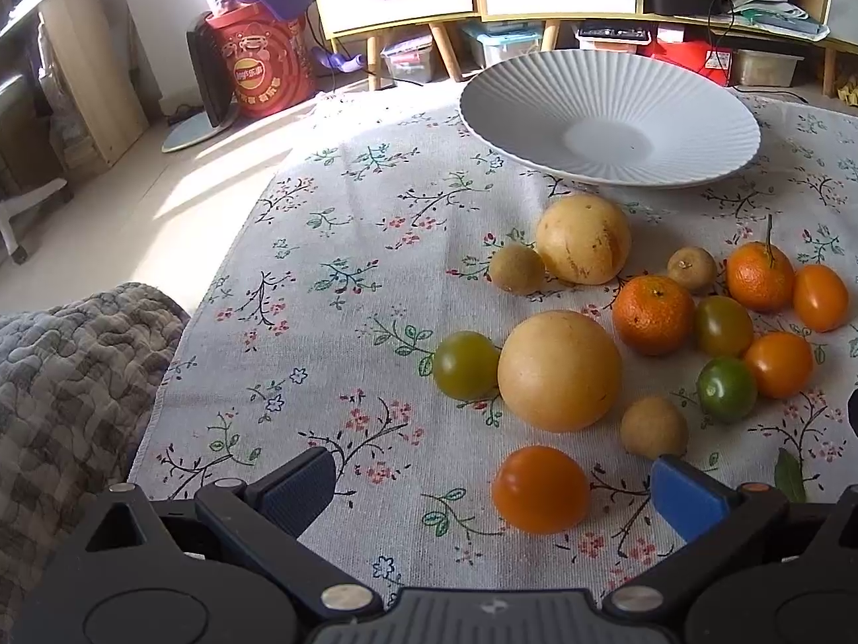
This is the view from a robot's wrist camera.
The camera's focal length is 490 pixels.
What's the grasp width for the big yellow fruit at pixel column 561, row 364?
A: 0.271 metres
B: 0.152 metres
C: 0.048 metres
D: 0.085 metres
C
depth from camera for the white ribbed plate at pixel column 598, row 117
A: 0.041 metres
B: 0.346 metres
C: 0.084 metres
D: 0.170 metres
B
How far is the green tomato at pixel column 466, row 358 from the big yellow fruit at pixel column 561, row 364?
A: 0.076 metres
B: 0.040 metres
B
